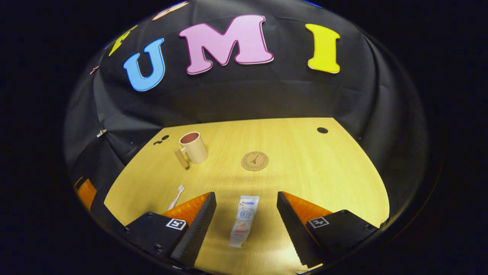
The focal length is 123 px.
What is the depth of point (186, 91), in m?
0.498
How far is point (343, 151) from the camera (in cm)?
34.9
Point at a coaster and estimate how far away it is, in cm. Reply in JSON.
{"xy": [254, 160], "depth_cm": 39.3}
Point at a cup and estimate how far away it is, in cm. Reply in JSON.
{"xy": [193, 147], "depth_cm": 37.9}
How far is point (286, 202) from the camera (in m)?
0.112
